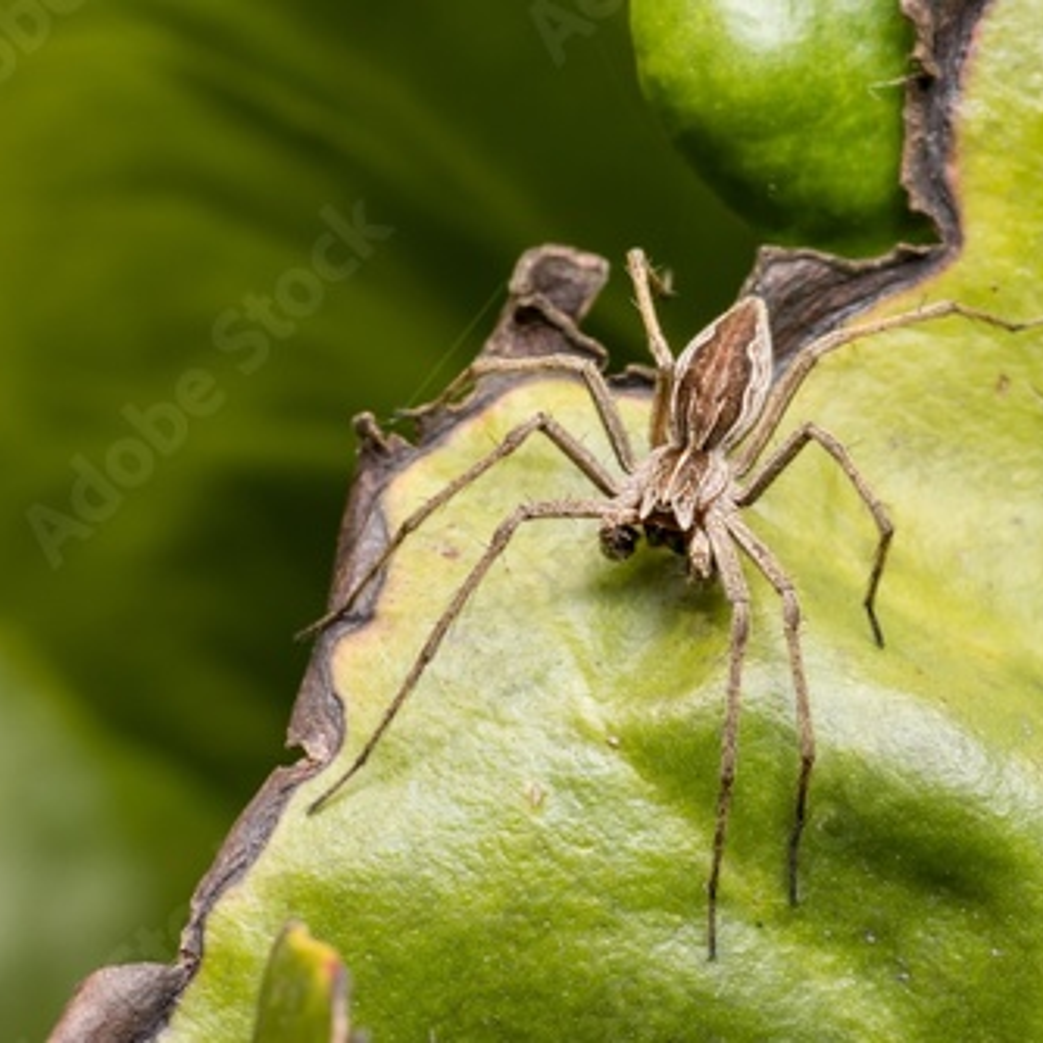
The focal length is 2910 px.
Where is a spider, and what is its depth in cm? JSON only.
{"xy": [685, 501], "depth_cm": 12.5}
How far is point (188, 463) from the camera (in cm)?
14.3
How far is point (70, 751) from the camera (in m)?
0.141
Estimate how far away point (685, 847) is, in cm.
11.5
